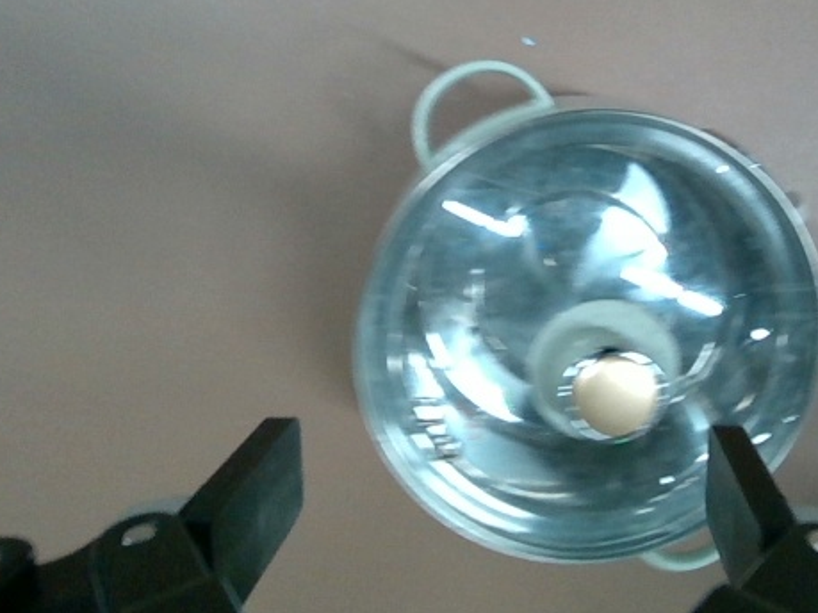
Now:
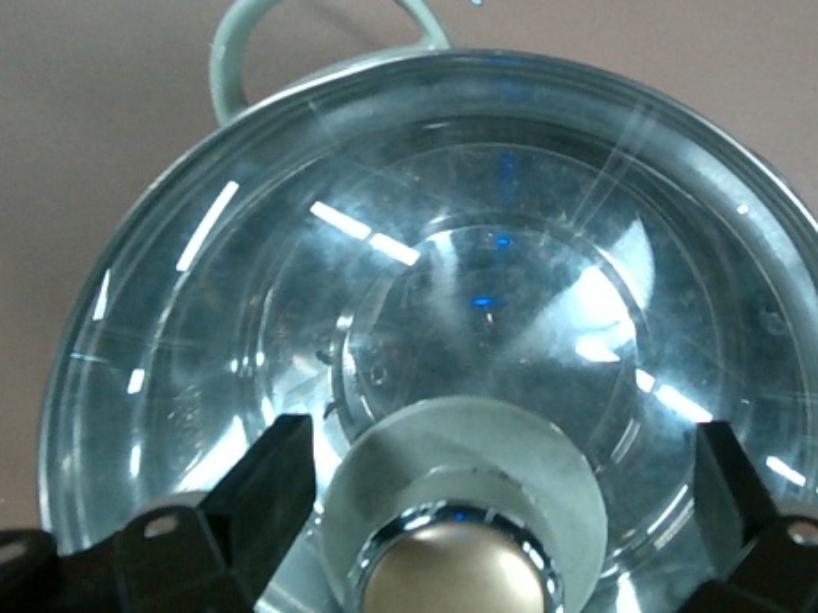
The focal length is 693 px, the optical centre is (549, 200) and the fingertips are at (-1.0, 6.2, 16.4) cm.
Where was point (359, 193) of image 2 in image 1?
[485, 191]
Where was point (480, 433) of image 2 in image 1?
[604, 317]
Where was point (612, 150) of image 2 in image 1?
[644, 151]
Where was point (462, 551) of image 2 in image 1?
[615, 372]
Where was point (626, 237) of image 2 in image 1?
[646, 192]
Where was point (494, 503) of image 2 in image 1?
[623, 348]
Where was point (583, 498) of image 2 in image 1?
[663, 343]
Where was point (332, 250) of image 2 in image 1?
[464, 233]
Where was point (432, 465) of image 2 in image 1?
[583, 337]
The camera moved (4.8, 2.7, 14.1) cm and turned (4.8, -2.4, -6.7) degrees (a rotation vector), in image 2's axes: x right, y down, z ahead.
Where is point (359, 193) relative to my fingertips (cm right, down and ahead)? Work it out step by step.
Same point in image 1: (485, 191)
Lens distortion: small
With the camera's turn undone = (485, 191) rotated by (-4.8, 2.4, 6.7) degrees = (512, 243)
Shift in x = 512 - 359 = 153 px
Pixels from centre = 512 - 549 = -37 px
Depth = (focal length * move right - pixels from centre * move ahead) / shift = (693 * 4.8 - (-37) * 14.1) / 153 = (3326.4 - (-521.7)) / 153 = 3848.1 / 153 = 25.2 cm
Right of the camera = (x - centre x) * depth / focal length = (359 - 549) * 25.2 / 693 = -6.9 cm
Down from the camera = (y - centre y) * depth / focal length = (193 - 200) * 25.2 / 693 = -0.3 cm
From the fingertips = (right, down, depth) - fingertips = (-6.9, -0.3, 25.2) - (-1.0, 6.2, 16.4) = (-5.9, -6.5, 8.8) cm
Between the fingers? no
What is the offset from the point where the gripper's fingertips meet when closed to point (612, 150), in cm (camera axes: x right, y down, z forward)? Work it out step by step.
Same point in image 1: (644, 151)
Lens distortion: small
With the camera's turn undone = (644, 151) rotated by (-4.8, 2.4, 6.7) degrees = (675, 222)
Shift in y = 222 - 150 = 72 px
Pixels from centre = 222 - 200 = 22 px
Depth = (focal length * move down - pixels from centre * move ahead) / shift = (693 * 2.7 - 22 * 14.1) / 72 = (1871.1 - 310.2) / 72 = 1560.9 / 72 = 21.7 cm
Right of the camera = (x - centre x) * depth / focal length = (612 - 549) * 21.7 / 693 = 2.0 cm
Down from the camera = (y - centre y) * depth / focal length = (150 - 200) * 21.7 / 693 = -1.6 cm
From the fingertips = (right, down, depth) - fingertips = (2.0, -1.6, 21.7) - (-1.0, 6.2, 16.4) = (3.0, -7.8, 5.3) cm
Between the fingers? no
